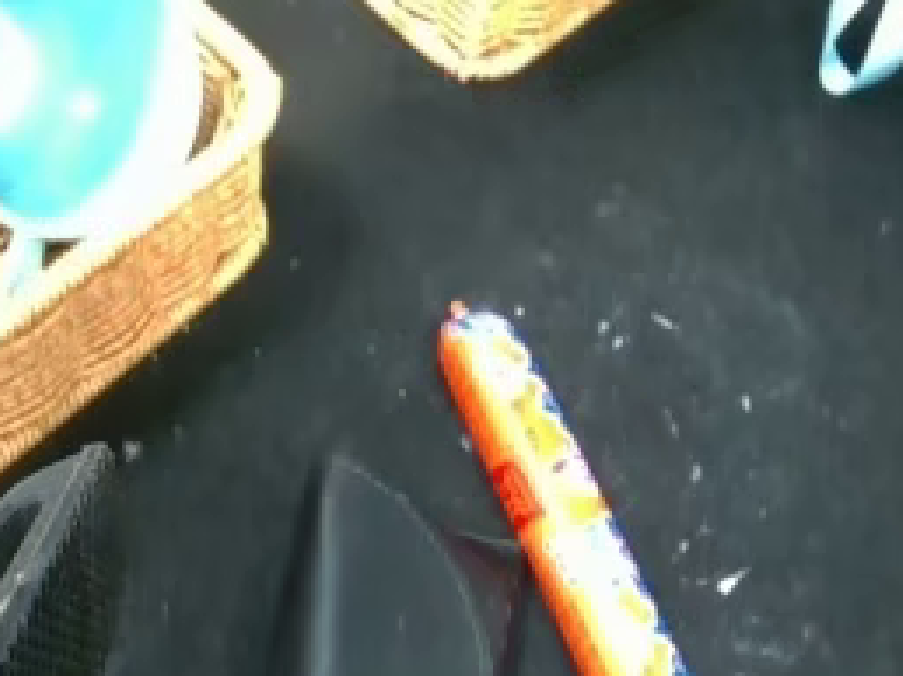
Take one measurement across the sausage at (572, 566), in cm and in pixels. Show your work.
Actual size ≈ 2.9 cm
Edge pixels: (536, 583), (625, 542)
Apparent size = √((625 - 536)² + (583 - 542)²) = 98 px
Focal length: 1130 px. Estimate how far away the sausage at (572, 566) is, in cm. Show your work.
Depth = focal length × actual size / apparent size = 1130 × 2.9 / 98 = 33.4 cm
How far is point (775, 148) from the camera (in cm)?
43.6
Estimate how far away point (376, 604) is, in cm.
30.1
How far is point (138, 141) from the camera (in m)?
0.307
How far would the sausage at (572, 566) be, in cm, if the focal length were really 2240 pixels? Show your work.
Depth = focal length × actual size / apparent size = 2240 × 2.9 / 98 = 66.3 cm
